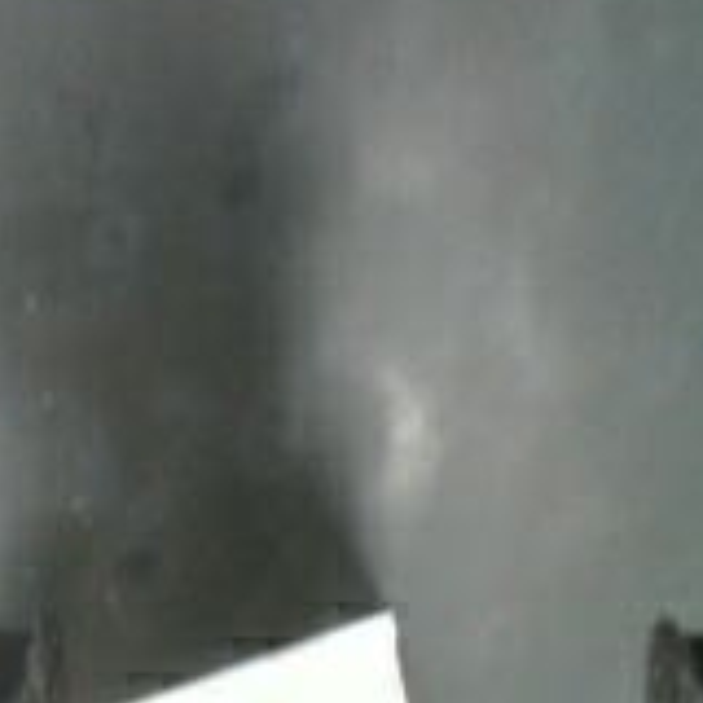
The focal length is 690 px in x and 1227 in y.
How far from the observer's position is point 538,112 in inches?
5.36

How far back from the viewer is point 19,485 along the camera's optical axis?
5.29 inches

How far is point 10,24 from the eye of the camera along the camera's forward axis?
10.9cm

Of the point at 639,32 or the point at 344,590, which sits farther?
the point at 344,590

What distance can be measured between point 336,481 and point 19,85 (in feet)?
0.253

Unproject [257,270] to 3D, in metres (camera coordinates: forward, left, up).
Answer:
(0.132, 0.018, 0.009)

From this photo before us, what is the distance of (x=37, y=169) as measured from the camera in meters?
0.117

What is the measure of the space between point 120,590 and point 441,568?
7.4 cm

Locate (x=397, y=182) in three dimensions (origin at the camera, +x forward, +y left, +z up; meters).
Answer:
(0.134, -0.009, 0.018)

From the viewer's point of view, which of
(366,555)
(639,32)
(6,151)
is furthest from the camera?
(366,555)

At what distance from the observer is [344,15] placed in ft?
0.399

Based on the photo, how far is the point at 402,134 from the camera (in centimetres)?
13.1

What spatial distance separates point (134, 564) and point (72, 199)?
0.159 feet

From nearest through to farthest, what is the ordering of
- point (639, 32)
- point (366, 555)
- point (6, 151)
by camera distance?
point (6, 151)
point (639, 32)
point (366, 555)

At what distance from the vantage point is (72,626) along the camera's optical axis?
14.7 centimetres

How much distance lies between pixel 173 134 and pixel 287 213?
0.90 inches

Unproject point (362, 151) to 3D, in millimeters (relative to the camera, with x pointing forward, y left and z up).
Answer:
(130, -2, 21)

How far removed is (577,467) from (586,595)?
0.025m

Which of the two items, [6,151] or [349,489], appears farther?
[349,489]

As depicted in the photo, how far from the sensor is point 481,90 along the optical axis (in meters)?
0.132

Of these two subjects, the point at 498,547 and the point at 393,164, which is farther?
the point at 498,547

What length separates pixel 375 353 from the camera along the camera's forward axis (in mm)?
144

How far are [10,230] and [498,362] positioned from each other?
99mm
